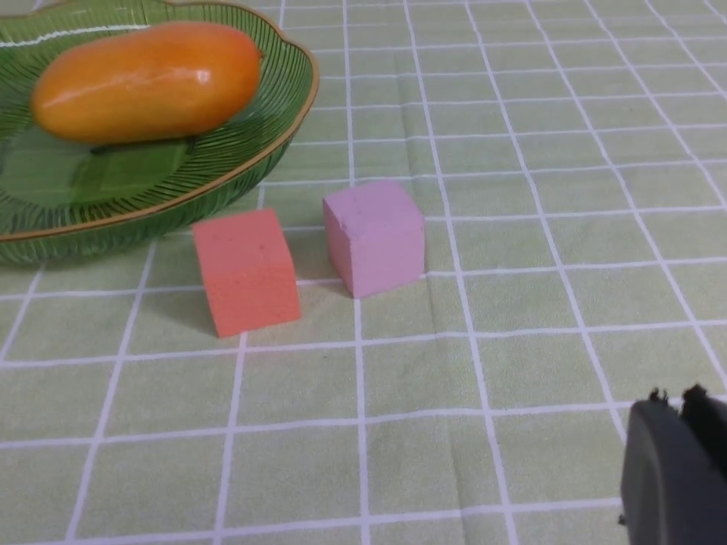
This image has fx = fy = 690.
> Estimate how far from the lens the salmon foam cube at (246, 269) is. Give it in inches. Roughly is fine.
It's roughly 11 inches from the lens.
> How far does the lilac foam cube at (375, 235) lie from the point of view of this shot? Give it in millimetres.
It's 287 millimetres away.
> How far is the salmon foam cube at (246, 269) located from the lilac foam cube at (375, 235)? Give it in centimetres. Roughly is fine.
5 centimetres or so.
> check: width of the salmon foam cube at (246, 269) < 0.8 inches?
no
